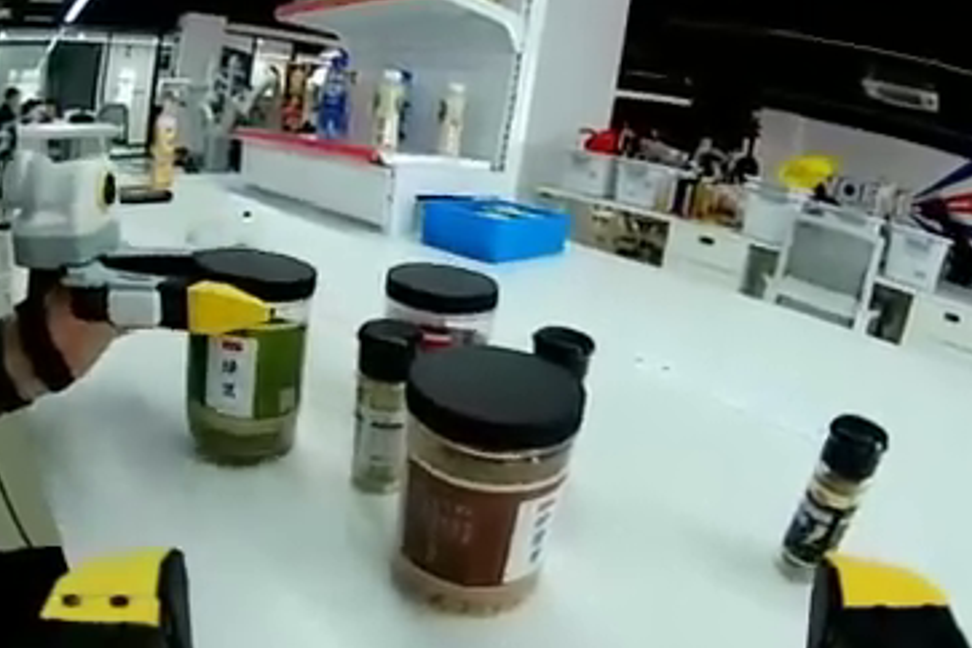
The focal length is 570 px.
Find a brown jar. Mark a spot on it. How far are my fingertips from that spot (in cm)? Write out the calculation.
Where the fingertips would meet: at (549, 521), depth ≈ 12.8 cm
Brown jar: at (486, 480), depth ≈ 23.3 cm
Forward = object depth − fingertip depth = 23.3 − 12.8 = 10.5 cm
Right of the fingertips ≈ -1.8 cm
Down from the fingertips ≈ 2.6 cm
Distance = √(forward² + right² + down²) = √(10.5² + (-1.8)² + 2.6²) = 11.0 cm
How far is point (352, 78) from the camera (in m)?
1.274
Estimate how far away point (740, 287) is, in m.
2.409
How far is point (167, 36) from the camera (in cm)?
532.9
